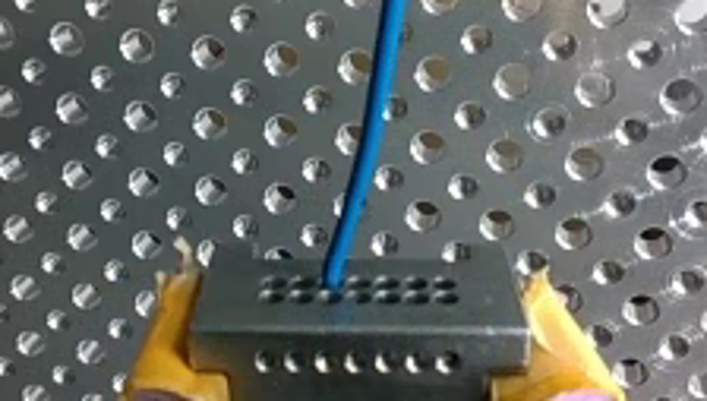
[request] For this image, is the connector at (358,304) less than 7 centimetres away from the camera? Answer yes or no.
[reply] No
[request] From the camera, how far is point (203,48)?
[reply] Around 25.2 centimetres.
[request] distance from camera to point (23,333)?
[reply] 30.0 centimetres, roughly.
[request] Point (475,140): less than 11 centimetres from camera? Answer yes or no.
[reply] No
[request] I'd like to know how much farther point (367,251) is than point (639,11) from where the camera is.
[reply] By about 3.9 centimetres.
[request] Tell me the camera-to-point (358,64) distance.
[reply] 24.5 centimetres from the camera.
